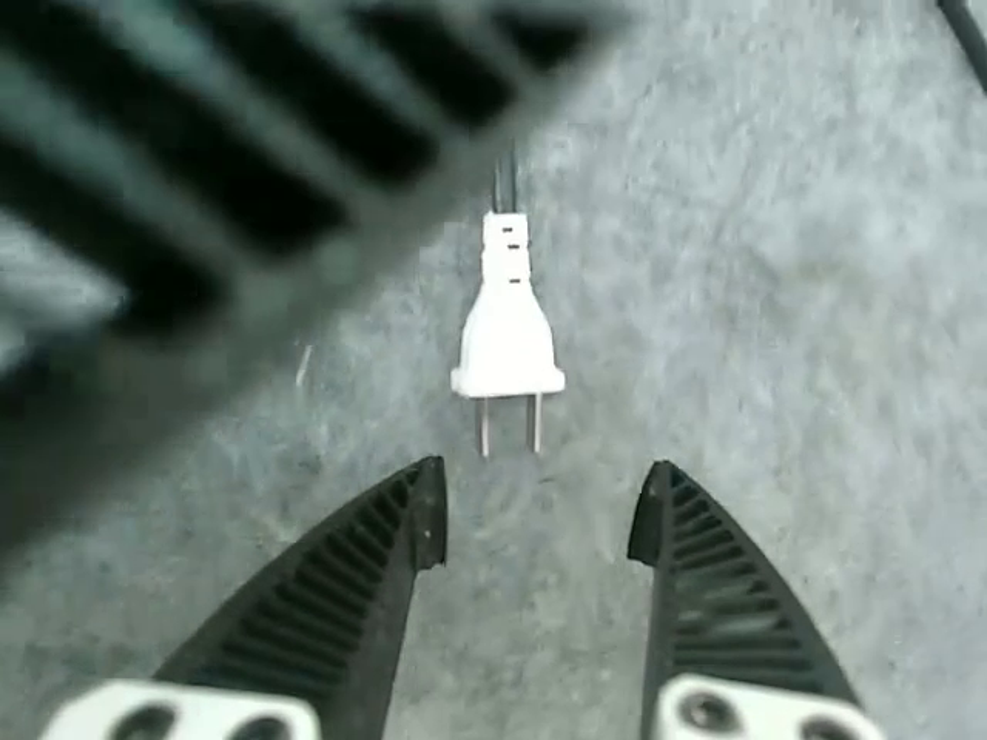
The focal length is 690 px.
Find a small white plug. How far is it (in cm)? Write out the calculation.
Position in the image: (509, 350)
Edge pixels: (461, 345), (548, 324)
Size in pixels = √((548 - 461)² + (345 - 324)²) = 89 px
Physical size ≈ 2.0 cm
Depth = focal length × physical size / size in pixels = 690 × 2.0 / 89 = 15.5 cm
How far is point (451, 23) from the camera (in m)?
0.140
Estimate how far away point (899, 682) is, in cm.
20.2
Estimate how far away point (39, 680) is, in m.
0.150
